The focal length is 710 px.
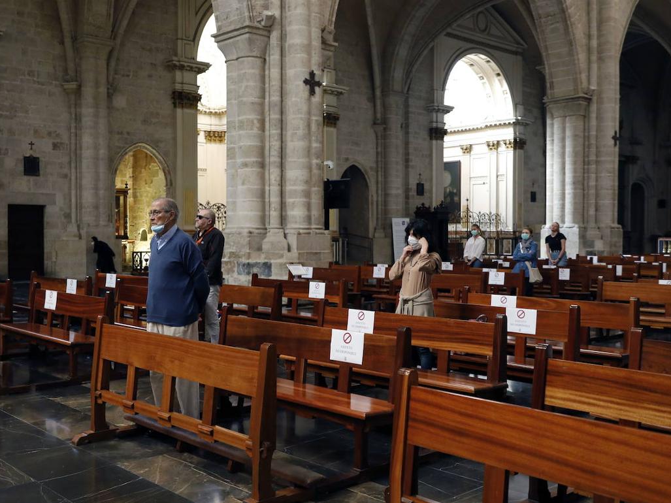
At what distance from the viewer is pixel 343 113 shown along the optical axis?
84.2 feet

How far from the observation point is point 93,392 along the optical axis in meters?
5.25

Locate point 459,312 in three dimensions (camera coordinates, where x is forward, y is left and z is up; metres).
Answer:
(6.84, -1.19, -0.59)

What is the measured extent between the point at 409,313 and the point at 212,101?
28.4 m

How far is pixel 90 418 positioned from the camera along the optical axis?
19.3 feet

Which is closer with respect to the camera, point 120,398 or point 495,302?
point 120,398

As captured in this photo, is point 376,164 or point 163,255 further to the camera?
point 376,164

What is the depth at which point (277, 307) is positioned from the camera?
25.2 ft

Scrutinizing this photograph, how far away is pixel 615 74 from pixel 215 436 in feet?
68.2

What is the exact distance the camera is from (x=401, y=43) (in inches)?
1028

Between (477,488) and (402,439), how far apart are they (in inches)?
59.5

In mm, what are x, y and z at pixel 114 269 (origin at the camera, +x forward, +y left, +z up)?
(20588, 6452, -525)

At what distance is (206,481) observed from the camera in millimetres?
4431

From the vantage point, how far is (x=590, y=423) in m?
2.55

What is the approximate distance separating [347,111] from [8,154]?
38.0 ft

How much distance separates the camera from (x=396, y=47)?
26154 mm

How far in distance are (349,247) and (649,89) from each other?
23.4 metres

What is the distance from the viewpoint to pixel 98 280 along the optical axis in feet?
34.1

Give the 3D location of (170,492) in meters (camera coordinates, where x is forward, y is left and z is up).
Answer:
(4.23, 0.99, -1.44)

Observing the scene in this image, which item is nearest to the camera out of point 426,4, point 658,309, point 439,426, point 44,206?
point 439,426

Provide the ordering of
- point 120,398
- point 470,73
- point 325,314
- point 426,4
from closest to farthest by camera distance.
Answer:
point 120,398 < point 325,314 < point 426,4 < point 470,73

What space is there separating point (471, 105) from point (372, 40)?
12.0 metres
